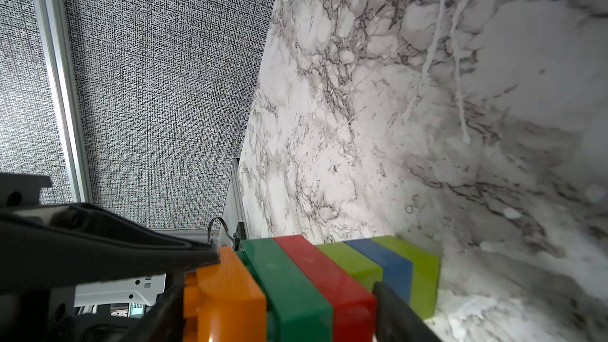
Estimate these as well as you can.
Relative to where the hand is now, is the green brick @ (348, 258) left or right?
right
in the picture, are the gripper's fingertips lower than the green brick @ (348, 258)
yes
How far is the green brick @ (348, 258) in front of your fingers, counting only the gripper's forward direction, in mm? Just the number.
20
